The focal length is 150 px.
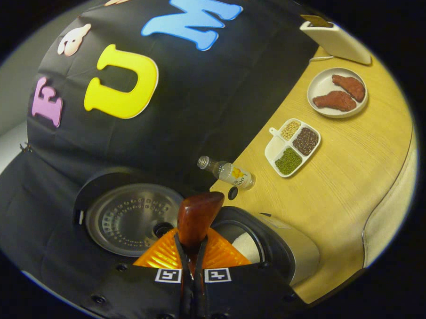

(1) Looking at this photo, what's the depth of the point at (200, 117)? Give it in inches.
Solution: 20.6 inches
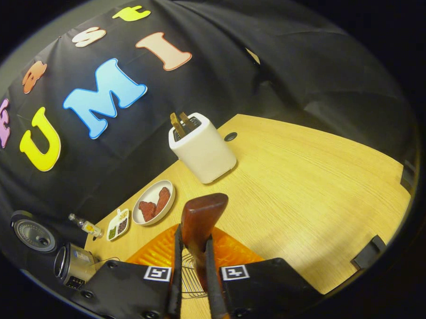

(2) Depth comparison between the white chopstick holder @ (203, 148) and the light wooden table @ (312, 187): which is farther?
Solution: the white chopstick holder
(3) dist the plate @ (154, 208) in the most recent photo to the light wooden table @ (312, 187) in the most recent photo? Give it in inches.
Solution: 18.3 inches
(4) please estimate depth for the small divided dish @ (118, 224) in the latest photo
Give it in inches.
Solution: 19.0 inches
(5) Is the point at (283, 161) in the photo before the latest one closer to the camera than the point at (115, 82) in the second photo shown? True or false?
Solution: true
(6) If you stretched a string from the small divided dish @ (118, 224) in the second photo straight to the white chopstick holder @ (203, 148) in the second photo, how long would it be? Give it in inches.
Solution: 20.2 inches
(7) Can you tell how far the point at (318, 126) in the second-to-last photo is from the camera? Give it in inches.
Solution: 13.1 inches
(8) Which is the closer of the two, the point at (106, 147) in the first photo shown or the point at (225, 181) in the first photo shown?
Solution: the point at (225, 181) in the first photo shown
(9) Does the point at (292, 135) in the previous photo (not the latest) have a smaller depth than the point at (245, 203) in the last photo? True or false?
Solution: false
